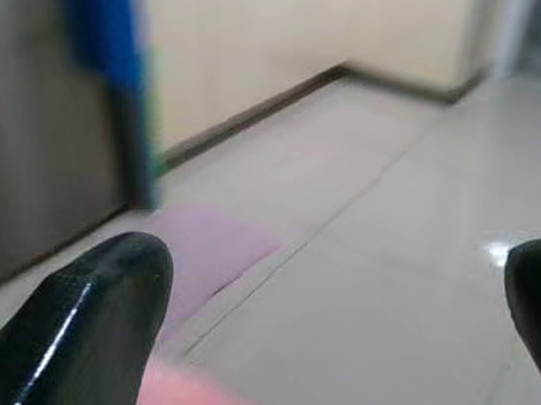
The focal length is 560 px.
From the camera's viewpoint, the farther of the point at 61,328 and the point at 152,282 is the point at 152,282.
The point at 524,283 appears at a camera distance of 4 inches.
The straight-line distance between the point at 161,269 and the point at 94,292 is 1 inch.
